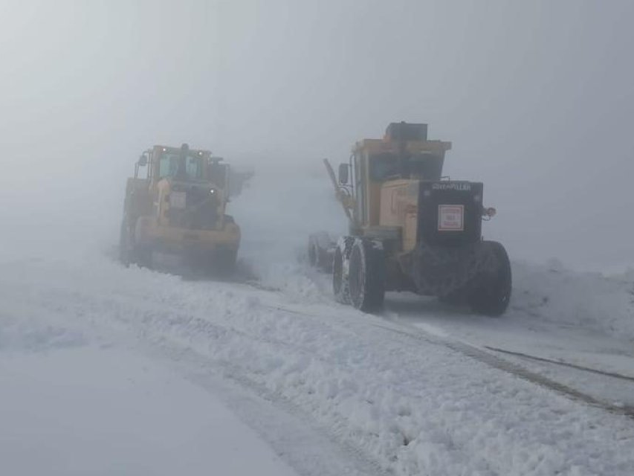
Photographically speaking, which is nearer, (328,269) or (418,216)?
(418,216)

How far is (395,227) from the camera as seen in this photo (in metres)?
13.9

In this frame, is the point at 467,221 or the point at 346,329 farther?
the point at 467,221

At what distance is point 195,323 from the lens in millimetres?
10386

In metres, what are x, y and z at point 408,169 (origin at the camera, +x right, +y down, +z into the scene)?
(1.58, -1.19, 14.99)

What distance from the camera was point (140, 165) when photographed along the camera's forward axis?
67.9ft

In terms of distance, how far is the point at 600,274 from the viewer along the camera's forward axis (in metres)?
15.6

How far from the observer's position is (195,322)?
10.4 metres

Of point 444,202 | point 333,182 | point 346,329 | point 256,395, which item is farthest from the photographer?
point 333,182

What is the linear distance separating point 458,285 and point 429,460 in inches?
301

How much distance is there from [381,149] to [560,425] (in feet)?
28.8

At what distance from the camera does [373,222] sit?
15114 millimetres

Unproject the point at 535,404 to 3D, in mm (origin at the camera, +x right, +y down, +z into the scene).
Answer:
(1848, 1415, 7412)

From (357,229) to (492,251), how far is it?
320 centimetres

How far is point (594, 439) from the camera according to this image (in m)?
6.41

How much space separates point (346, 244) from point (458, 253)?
221 centimetres

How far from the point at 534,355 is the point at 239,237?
32.3 ft

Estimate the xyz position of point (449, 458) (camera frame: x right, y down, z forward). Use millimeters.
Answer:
(860, 1436, 5659)

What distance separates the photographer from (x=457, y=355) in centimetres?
962

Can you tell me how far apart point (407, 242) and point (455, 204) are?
3.15ft

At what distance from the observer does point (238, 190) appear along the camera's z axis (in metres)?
32.2

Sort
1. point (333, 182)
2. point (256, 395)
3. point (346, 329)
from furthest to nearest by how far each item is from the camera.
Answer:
point (333, 182), point (346, 329), point (256, 395)

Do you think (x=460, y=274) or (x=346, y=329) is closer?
(x=346, y=329)
